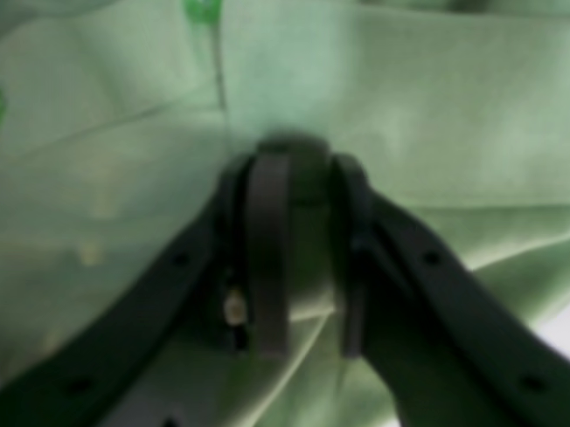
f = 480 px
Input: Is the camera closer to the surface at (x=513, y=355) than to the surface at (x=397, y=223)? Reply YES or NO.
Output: YES
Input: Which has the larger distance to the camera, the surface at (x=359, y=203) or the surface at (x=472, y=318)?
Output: surface at (x=359, y=203)
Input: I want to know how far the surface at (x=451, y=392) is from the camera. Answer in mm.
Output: 66
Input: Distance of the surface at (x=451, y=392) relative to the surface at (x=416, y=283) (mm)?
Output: 18
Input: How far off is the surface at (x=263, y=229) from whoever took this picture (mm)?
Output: 90
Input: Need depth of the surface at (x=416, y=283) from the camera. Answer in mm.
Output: 77
